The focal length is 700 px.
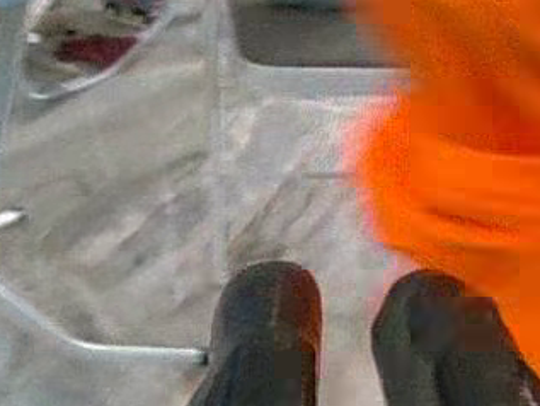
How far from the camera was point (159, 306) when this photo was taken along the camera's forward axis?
1.137 metres

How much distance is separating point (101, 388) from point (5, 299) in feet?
0.852

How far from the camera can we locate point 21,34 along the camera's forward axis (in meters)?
0.622

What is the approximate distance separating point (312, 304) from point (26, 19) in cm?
58.9

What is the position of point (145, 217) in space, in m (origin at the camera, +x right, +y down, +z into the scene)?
(-0.231, 0.029, 1.313)

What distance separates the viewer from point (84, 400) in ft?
3.216

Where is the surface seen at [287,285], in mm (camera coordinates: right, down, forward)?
(2, 12, 98)

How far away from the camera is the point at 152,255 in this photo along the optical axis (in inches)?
48.54

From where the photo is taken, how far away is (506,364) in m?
0.070

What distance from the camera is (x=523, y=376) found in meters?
0.069

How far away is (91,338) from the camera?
1.073 metres

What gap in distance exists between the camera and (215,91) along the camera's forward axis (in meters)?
1.140

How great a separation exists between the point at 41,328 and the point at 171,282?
1.135 feet

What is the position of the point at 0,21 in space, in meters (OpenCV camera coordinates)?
(-0.228, -0.153, 0.616)

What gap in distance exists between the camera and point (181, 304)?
3.751 ft
